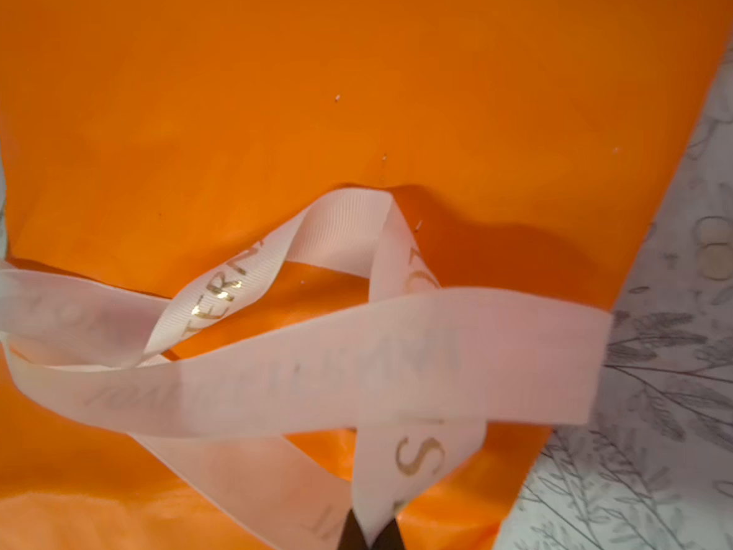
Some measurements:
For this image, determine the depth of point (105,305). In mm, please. 146 millimeters
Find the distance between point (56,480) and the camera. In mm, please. 137 millimeters
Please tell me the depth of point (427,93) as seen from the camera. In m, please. 0.118 meters
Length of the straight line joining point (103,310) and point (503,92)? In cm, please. 14.3 centimeters
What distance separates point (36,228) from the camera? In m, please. 0.158 meters
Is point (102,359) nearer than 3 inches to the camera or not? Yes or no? no
